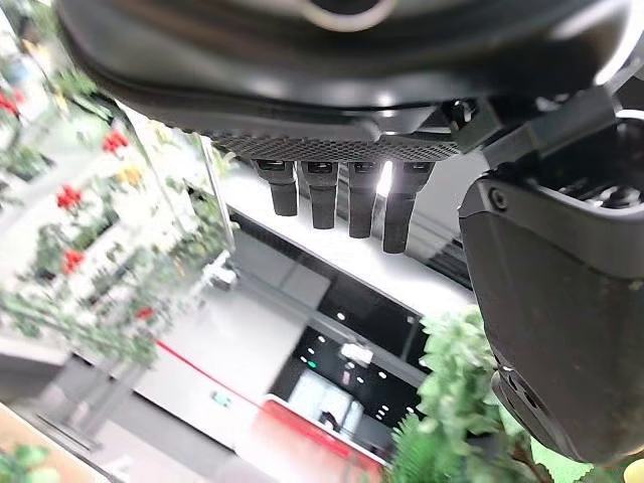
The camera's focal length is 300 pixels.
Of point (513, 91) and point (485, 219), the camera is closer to point (513, 91).
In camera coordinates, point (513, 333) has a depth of 8.4 centimeters.
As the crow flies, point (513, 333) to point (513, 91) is 6.2 centimeters.
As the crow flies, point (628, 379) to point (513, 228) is 3.9 centimeters.
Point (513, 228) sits 6.6 centimeters from the camera.
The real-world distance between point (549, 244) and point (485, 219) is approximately 1.5 centimeters.
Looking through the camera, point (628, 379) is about 6.3 centimeters away.
